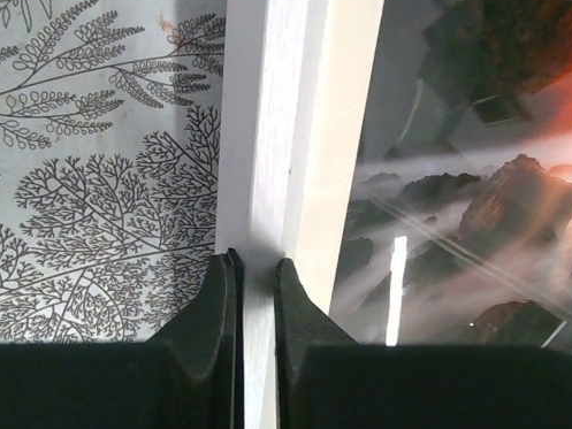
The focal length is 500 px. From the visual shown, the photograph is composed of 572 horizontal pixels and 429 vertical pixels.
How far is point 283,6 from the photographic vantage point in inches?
4.70

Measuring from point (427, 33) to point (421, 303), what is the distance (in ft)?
0.420

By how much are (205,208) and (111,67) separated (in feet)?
0.189

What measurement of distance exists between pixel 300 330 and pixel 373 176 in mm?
113

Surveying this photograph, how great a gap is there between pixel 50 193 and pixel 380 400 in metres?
0.141

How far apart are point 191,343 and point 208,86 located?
0.310ft

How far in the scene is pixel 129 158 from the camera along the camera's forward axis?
0.153 metres

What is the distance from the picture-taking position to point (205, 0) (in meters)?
0.139

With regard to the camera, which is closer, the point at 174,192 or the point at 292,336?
the point at 292,336

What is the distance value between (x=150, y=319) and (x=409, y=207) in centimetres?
11.3

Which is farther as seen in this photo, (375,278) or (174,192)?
(375,278)

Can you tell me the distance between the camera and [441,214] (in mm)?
218

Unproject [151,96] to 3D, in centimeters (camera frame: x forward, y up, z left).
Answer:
(14.7, 3.6, 4.1)

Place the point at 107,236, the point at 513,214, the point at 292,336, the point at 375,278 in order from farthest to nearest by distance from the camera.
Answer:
the point at 513,214 → the point at 375,278 → the point at 107,236 → the point at 292,336

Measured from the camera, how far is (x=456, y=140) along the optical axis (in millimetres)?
200

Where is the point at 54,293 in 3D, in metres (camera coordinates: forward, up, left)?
(0.166, -0.027, 0.079)

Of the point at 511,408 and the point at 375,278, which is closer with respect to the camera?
the point at 511,408

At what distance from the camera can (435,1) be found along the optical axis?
0.165 m

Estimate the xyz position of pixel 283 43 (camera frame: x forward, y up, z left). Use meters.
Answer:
(0.123, 0.043, 0.001)

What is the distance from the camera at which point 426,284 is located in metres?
0.237

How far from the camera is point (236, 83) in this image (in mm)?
133

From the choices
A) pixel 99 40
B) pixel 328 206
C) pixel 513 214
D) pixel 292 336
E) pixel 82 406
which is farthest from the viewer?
pixel 513 214

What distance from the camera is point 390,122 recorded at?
0.181m
